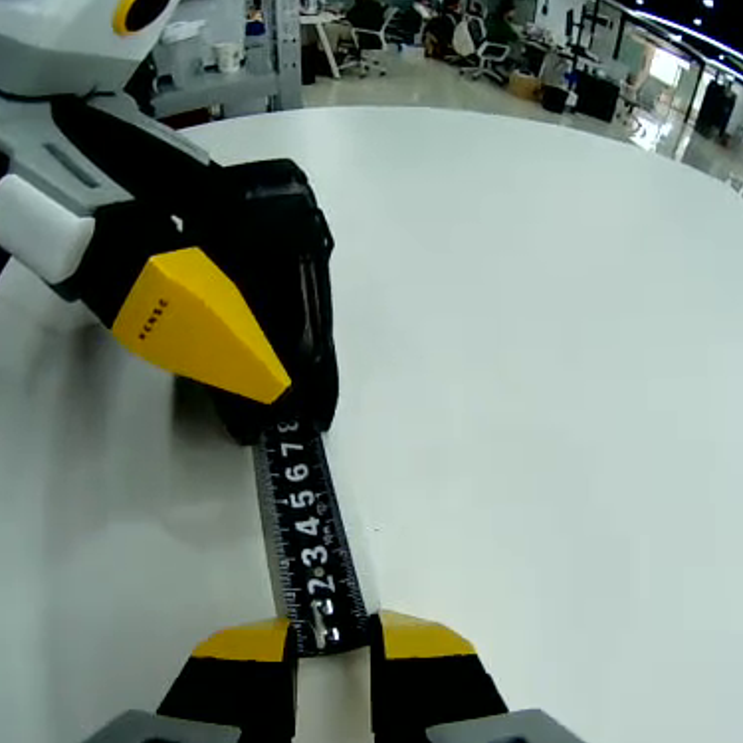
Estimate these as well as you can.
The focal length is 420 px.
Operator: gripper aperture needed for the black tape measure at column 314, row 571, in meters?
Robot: 0.024 m.
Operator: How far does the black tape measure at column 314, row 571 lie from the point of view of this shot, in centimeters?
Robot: 11.8 cm.
